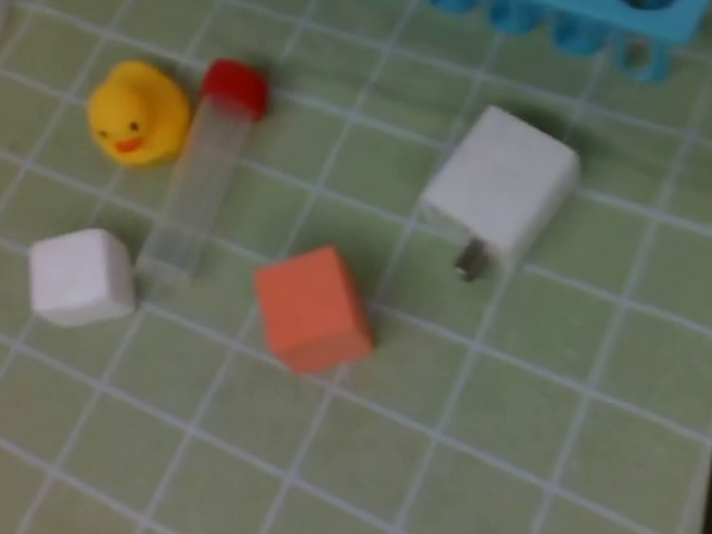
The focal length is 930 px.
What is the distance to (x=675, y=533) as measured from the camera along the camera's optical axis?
35.3cm

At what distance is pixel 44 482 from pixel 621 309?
0.26 meters

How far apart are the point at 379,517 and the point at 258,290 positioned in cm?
10.5

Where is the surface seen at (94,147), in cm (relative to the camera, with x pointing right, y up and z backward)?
(-13.3, 6.1, -48.2)

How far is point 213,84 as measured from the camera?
0.45m

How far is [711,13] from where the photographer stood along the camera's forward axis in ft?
1.44

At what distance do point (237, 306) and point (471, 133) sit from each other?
13.3 cm

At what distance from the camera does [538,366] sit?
389 millimetres

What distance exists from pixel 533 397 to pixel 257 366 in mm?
122

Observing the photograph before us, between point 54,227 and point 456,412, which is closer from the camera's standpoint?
point 456,412

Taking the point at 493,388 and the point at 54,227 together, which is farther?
the point at 54,227

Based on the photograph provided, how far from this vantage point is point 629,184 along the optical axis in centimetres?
41.2

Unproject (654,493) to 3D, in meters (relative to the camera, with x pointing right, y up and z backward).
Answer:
(0.115, -0.088, -0.360)

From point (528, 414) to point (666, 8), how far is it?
0.585 ft

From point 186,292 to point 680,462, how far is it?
229 mm

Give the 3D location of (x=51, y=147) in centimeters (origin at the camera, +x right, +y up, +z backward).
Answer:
(-15.6, 6.2, -48.8)

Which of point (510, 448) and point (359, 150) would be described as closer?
point (510, 448)

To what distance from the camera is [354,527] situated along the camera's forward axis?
38.3 centimetres

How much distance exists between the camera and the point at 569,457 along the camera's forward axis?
1.222 ft

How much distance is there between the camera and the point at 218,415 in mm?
414

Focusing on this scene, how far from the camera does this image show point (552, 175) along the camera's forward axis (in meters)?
0.39
